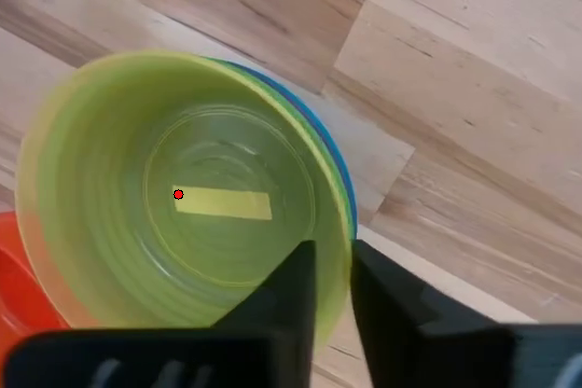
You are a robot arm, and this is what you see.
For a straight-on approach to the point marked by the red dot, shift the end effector 6.6 cm to the left and 0.1 cm up.
